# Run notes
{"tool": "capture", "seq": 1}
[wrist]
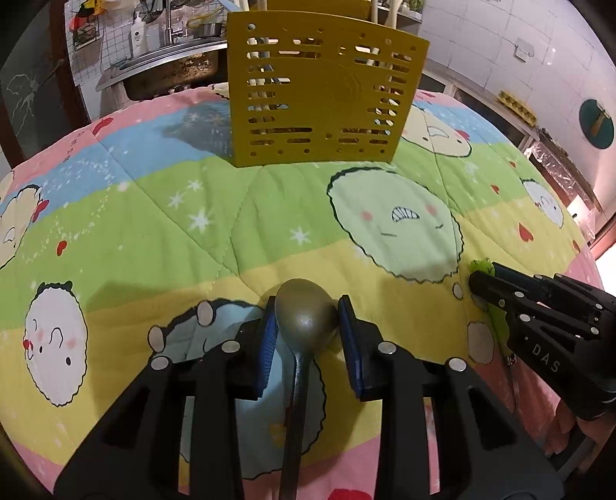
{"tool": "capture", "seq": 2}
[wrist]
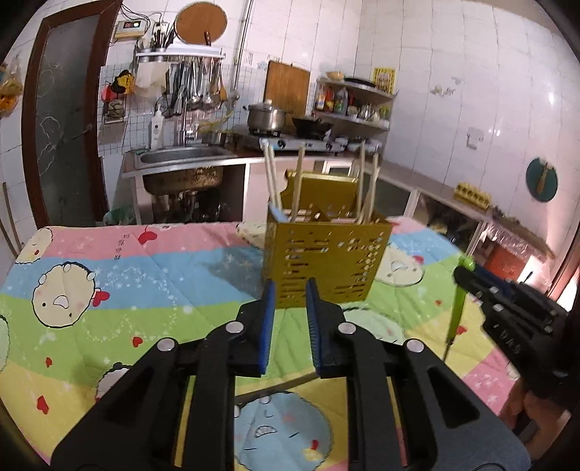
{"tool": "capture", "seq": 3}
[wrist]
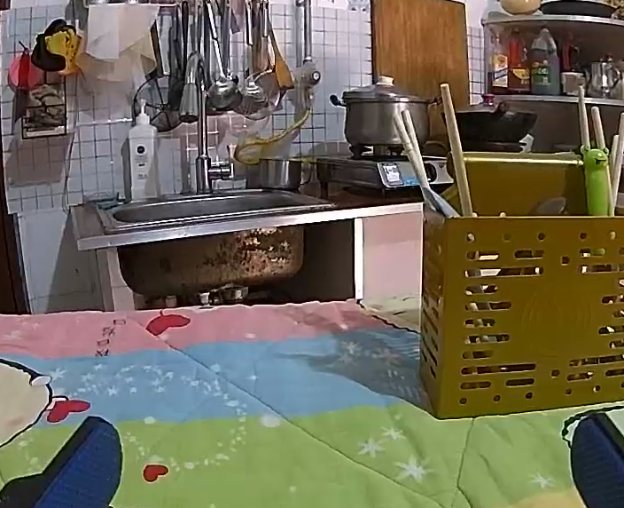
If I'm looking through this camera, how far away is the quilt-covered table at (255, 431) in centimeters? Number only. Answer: 31.8
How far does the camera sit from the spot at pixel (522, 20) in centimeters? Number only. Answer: 190.3
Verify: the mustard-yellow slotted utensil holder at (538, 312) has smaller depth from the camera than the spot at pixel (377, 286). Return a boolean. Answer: True
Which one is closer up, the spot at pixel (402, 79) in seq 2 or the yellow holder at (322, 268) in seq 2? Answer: yellow holder at (322, 268) in seq 2
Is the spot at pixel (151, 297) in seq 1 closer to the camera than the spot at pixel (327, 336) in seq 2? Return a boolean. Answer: False
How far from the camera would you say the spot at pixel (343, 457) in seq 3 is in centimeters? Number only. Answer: 29.2
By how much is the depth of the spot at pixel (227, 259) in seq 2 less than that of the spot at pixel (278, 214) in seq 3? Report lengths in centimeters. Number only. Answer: 81.3
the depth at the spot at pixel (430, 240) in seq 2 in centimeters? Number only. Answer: 49.0
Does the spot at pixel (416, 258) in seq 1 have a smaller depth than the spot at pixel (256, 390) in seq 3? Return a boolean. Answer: True
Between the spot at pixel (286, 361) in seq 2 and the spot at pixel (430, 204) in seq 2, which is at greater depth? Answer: spot at pixel (430, 204) in seq 2
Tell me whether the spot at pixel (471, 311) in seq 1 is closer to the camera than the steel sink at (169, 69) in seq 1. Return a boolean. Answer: True
